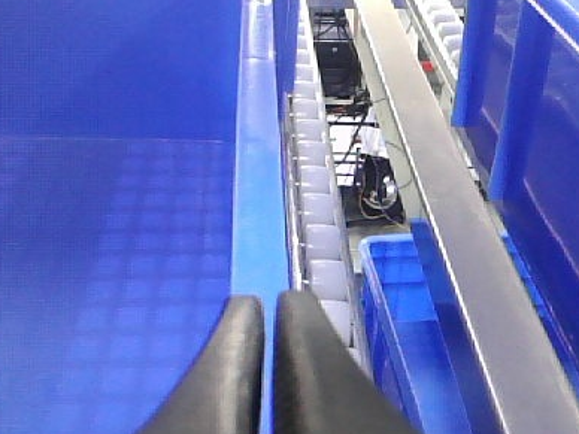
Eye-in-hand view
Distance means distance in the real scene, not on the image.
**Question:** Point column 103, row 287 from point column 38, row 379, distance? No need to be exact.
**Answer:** 72 millimetres

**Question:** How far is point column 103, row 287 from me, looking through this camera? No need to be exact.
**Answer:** 428 millimetres

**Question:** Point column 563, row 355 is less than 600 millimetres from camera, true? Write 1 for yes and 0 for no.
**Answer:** 1

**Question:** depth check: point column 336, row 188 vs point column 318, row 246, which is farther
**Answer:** point column 336, row 188

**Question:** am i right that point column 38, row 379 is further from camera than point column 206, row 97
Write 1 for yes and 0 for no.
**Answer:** 0

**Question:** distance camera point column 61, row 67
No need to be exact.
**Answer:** 517 millimetres

